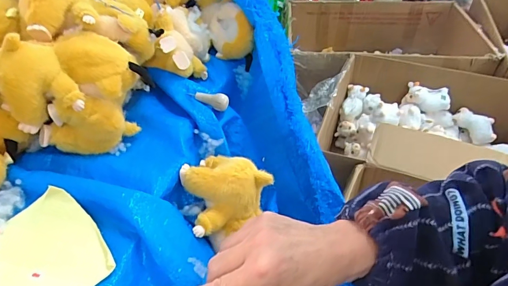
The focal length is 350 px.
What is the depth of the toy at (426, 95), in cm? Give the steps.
Edge pixels: (402, 98), (450, 106)
True size ≈ 15.3 cm
Apparent size = √((450 − 402)² + (106 − 98)²) = 49 px
Depth = focal length × true size / apparent size = 350 × 15.3 / 49 = 109.3 cm
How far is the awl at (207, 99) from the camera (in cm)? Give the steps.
Edge pixels: (189, 93), (223, 111)
True size ≈ 5.3 cm
Apparent size = √((223 − 189)² + (111 − 93)²) = 38 px
Depth = focal length × true size / apparent size = 350 × 5.3 / 38 = 48.8 cm
